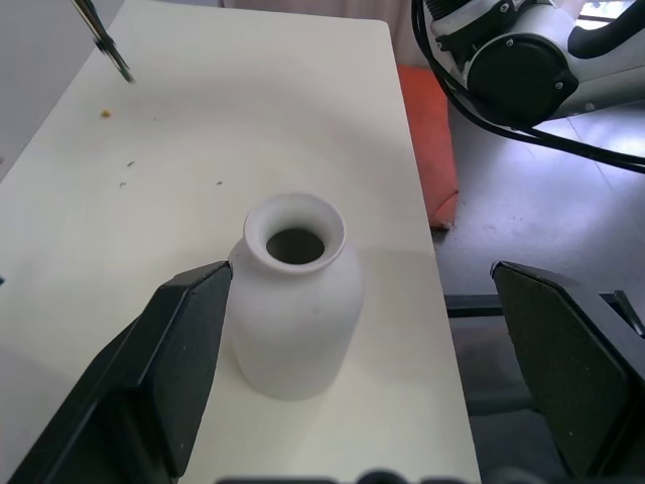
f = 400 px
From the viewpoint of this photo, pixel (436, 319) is 307 millimeters away.
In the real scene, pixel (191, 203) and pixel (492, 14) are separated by 269 millimeters, point to point.
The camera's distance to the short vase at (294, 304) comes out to 181 millimeters.
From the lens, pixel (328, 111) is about 455 millimeters away.
